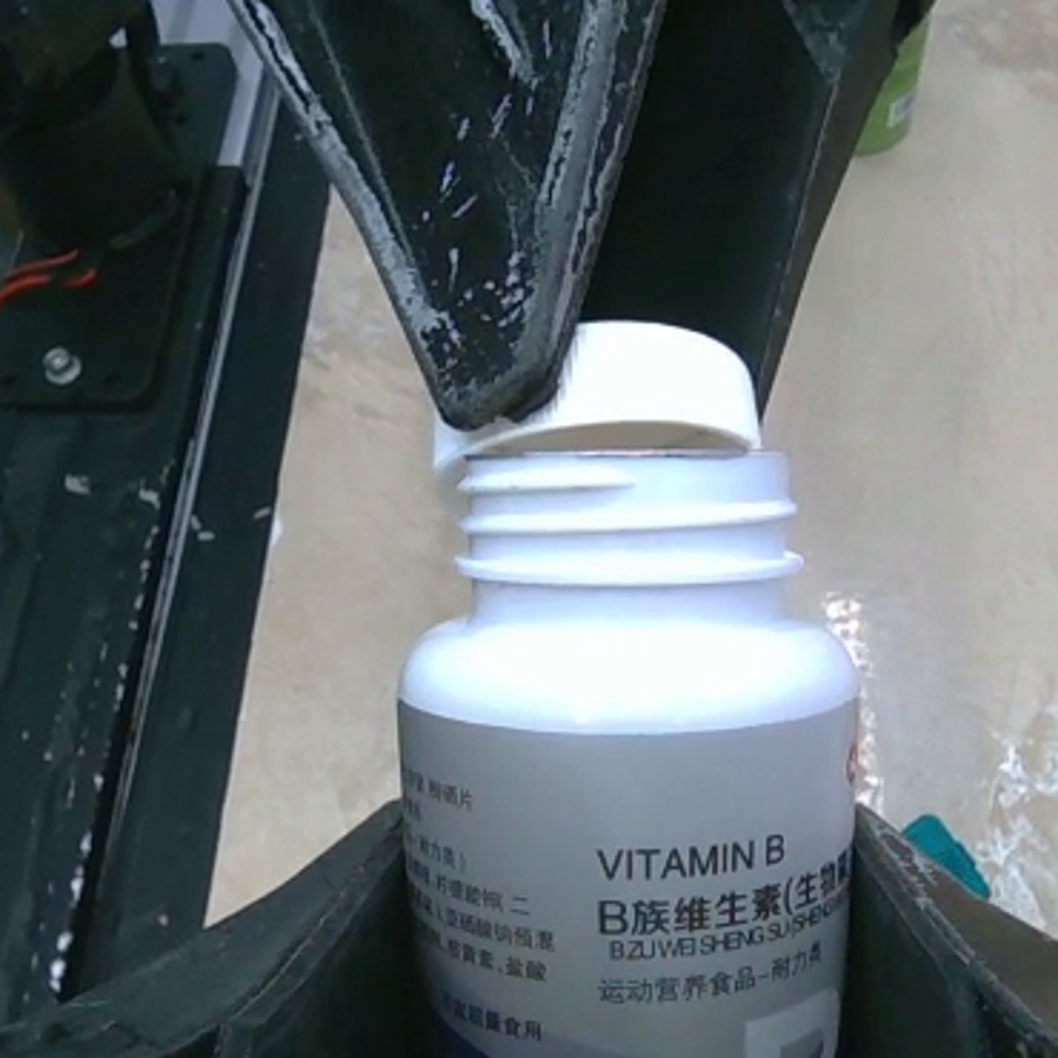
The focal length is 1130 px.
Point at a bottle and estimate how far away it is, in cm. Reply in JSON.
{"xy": [630, 739], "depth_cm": 10.1}
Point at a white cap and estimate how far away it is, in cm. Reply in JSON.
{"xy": [650, 387], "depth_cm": 11.8}
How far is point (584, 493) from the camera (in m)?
0.105
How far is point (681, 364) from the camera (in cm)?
12.0
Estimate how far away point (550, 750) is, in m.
0.103
